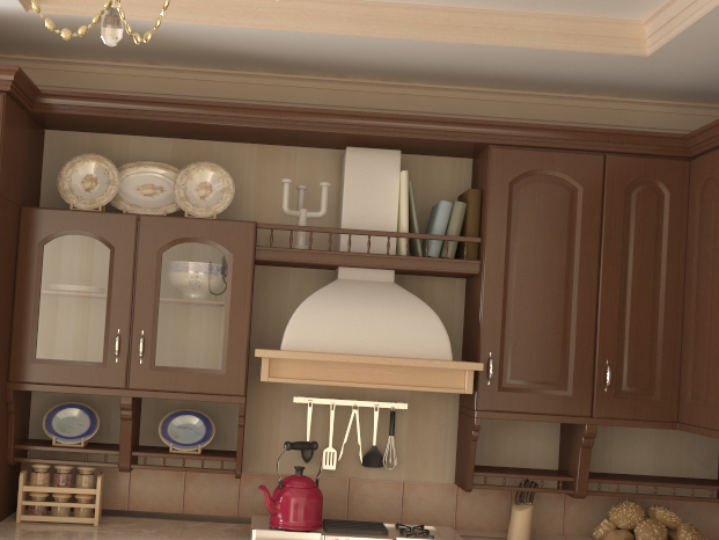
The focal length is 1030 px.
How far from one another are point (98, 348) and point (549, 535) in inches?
70.4

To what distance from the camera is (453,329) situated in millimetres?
3867

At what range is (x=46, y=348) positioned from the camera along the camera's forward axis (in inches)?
135

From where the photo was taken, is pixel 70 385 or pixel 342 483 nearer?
pixel 70 385

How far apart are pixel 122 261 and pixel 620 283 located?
1.72m

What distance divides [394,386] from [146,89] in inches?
56.9

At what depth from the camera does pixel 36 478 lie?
3.47 meters

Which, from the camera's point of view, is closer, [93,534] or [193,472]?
[93,534]

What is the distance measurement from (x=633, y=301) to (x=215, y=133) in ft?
5.21

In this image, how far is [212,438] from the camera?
3.60 meters

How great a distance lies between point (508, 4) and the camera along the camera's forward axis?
3.26 meters

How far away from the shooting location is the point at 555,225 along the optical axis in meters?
3.62

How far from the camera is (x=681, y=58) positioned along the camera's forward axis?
341cm

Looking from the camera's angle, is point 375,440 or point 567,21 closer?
point 567,21

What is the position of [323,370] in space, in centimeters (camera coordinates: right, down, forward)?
(-12, 33, 340)

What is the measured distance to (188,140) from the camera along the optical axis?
3819mm

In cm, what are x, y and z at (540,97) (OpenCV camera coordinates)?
(67, -64, 393)

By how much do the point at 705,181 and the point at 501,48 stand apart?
0.84 m

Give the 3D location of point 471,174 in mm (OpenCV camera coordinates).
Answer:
(420, -358, 3912)

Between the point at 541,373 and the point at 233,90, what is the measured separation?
1.52 m

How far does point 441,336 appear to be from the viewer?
3502mm
